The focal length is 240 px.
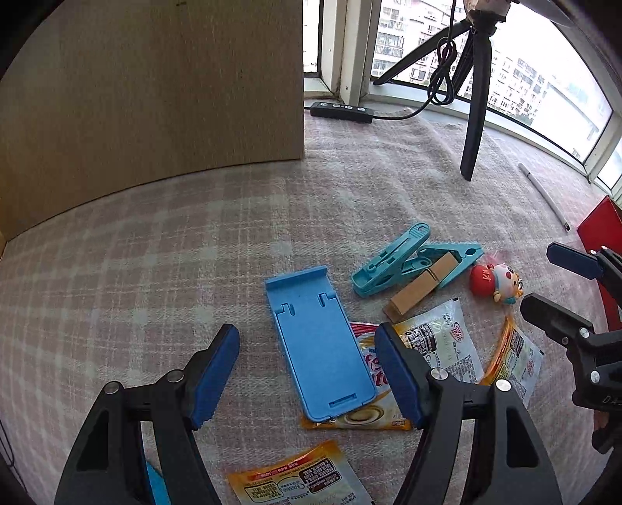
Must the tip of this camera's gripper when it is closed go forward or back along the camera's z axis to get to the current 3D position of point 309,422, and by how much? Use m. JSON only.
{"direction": "back", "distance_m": 0.032}

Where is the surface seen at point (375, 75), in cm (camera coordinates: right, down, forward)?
(9.2, -25.5, 23.9)

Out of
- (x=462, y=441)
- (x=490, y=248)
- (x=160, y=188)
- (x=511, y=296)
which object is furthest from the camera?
(x=160, y=188)

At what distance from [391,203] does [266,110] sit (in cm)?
11.7

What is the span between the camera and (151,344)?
0.115m

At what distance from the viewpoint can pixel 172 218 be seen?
158 millimetres

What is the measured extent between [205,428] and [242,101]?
0.211m

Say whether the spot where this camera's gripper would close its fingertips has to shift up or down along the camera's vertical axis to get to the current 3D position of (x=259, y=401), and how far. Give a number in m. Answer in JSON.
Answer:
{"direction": "down", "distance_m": 0.035}

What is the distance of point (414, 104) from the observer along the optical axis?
25.3 cm

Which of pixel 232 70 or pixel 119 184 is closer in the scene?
pixel 232 70

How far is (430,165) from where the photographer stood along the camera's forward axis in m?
0.194

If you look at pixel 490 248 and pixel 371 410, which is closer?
pixel 371 410

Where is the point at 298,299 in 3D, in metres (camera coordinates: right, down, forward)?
(-0.005, 0.019, 0.125)

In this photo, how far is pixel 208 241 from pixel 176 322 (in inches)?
2.25

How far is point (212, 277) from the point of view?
137mm

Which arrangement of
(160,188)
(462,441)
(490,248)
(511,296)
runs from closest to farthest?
1. (462,441)
2. (511,296)
3. (490,248)
4. (160,188)

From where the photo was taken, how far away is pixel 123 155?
0.148 m

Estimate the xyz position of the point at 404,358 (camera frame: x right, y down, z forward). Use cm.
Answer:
(3.8, 3.7, 8.3)

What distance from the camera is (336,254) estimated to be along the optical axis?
0.146m

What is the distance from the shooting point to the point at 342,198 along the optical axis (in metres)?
0.168

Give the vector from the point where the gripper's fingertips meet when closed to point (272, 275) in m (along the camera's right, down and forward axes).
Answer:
(-0.020, -0.028, 0.008)

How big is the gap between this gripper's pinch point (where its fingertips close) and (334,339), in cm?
2.2

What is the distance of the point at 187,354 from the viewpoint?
0.114 metres

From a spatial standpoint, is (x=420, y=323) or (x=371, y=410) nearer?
(x=371, y=410)

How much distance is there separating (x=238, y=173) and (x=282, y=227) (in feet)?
0.228

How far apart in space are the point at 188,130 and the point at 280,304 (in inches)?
5.98

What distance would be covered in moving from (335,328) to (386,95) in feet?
0.980
